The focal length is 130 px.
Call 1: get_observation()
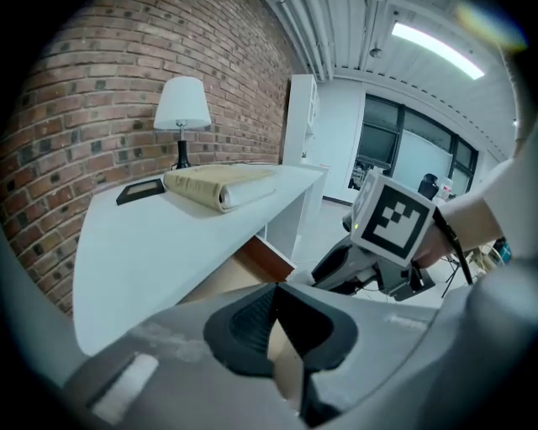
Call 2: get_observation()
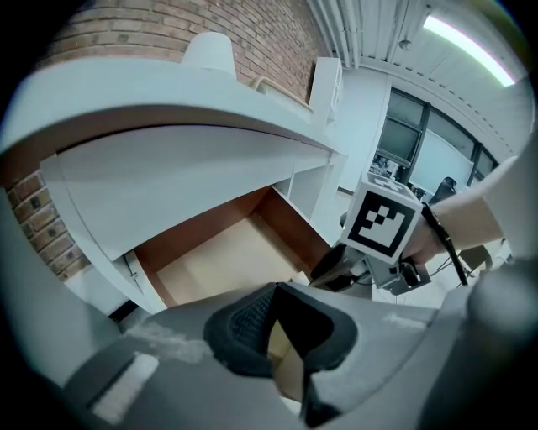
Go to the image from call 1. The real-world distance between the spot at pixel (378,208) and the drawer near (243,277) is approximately 35.4cm.
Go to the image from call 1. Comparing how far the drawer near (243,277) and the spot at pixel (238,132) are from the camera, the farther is the spot at pixel (238,132).
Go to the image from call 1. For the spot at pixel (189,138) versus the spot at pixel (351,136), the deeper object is the spot at pixel (351,136).
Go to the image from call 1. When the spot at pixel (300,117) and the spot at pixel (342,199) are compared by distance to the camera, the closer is the spot at pixel (300,117).
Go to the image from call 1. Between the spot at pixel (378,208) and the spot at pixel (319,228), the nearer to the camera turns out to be the spot at pixel (378,208).
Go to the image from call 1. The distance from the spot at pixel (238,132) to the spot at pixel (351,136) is 225.0cm.
